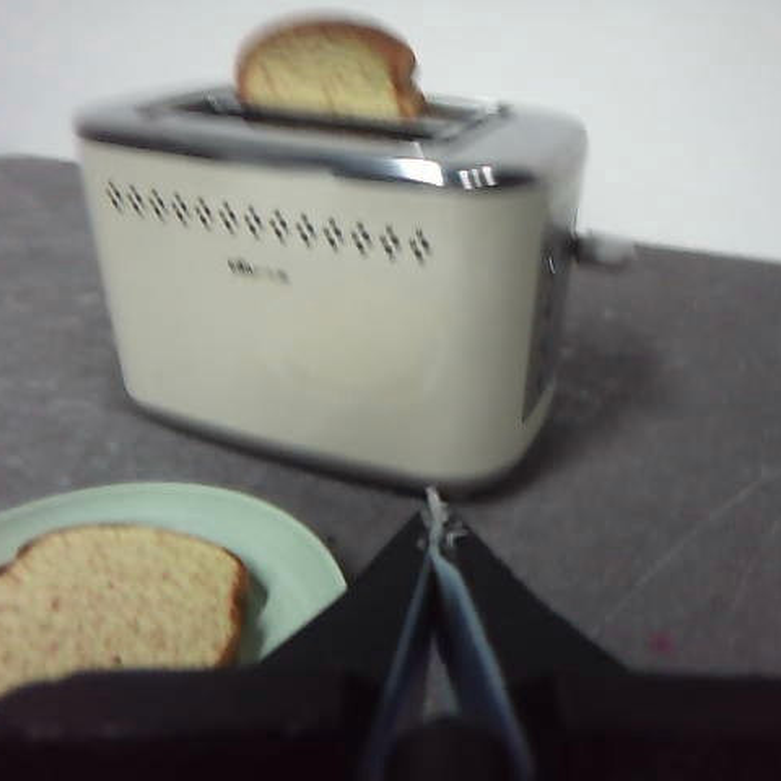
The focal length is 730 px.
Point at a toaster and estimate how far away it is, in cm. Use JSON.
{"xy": [334, 292], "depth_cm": 33.2}
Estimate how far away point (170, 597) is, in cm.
30.0
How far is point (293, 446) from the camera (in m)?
0.389
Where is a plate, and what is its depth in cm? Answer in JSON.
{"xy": [295, 573], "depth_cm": 32.5}
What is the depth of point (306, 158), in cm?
30.8
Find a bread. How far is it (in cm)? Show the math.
Pixel: (316, 65)
Edge pixels: (238, 57), (412, 74)
Span in pixels = sqrt((412 - 238)^2 + (74 - 57)^2) = 175 px
Real span: about 9.3 cm
Distance = focal length * real span / span in pixels = 730 * 9.3 / 175 = 38.8 cm
